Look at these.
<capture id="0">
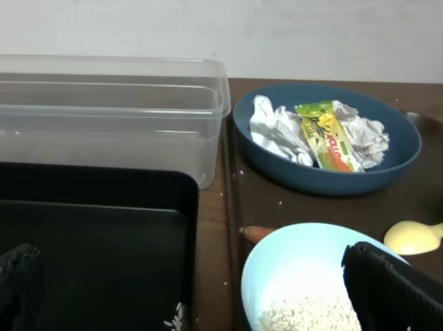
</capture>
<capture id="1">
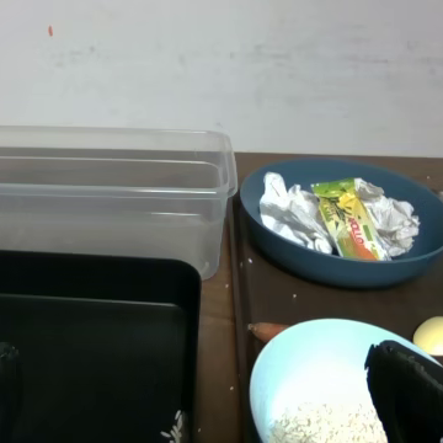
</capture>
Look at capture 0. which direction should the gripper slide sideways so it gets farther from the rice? left
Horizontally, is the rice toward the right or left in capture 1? right
